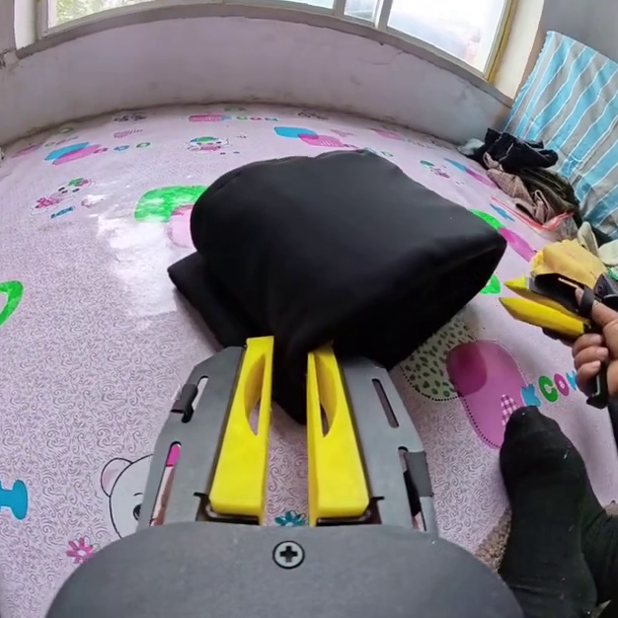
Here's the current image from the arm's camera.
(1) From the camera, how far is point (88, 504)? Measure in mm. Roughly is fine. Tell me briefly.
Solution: From the lens, point (88, 504) is about 139mm away.
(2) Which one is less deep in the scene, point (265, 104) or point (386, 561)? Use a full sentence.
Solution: Looking at point (265, 104) and point (386, 561), what sits nearer the lens is point (386, 561).
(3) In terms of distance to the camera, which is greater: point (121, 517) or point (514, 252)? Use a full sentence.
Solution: Comparing point (121, 517) with point (514, 252), the object at greater depth is point (514, 252).
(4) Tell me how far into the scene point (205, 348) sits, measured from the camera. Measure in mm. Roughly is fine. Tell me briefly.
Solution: Point (205, 348) sits 264mm from the camera.
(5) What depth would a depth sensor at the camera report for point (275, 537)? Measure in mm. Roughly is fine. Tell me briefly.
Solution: From the viewpoint of this photo, point (275, 537) is 61mm away.
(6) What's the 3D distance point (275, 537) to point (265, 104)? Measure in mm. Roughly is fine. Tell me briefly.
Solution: The real-world distance between point (275, 537) and point (265, 104) is approximately 1633mm.
